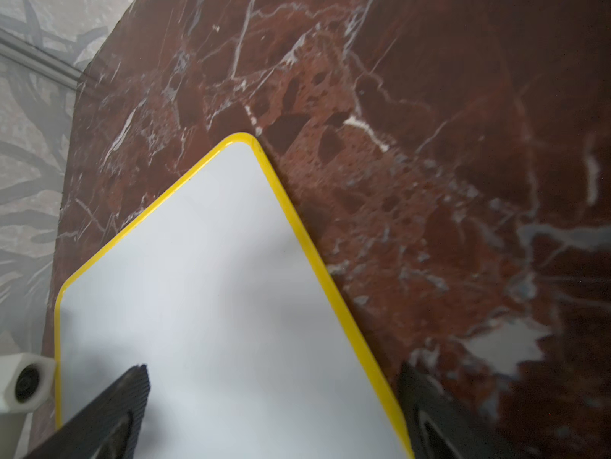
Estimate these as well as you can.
From the fingertips, the distance to the whiteboard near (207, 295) comes to 6.7 cm.
